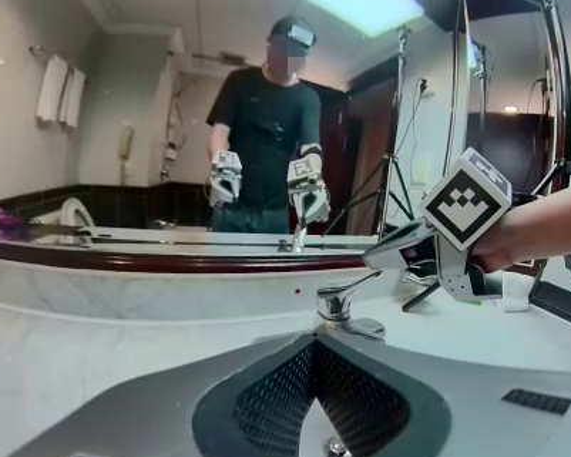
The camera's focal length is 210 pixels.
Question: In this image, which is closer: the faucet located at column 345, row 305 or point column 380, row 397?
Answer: Point column 380, row 397

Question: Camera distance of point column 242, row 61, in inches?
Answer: Approximately 64.0 in

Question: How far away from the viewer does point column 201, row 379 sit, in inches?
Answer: Approximately 2.6 in

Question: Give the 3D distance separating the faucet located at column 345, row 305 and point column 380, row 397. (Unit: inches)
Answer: Approximately 10.9 in

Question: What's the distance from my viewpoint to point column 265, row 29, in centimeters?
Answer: Approximately 140.9 cm

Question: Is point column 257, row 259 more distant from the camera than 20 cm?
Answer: Yes

